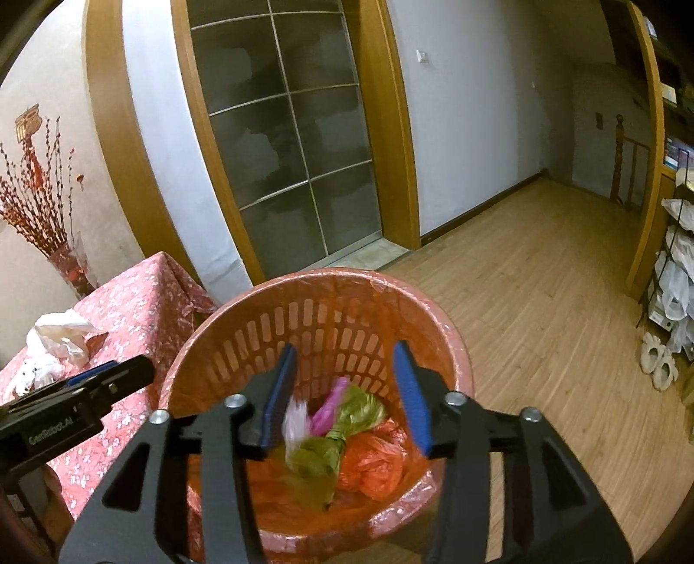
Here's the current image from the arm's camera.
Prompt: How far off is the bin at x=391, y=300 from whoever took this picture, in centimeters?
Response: From where the picture was taken, the bin at x=391, y=300 is about 27.3 cm away.

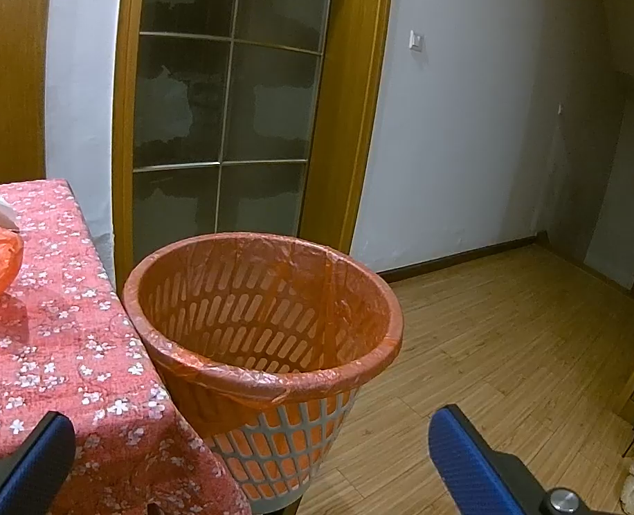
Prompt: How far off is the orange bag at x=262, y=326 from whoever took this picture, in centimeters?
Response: From where the picture was taken, the orange bag at x=262, y=326 is about 58.2 cm away.

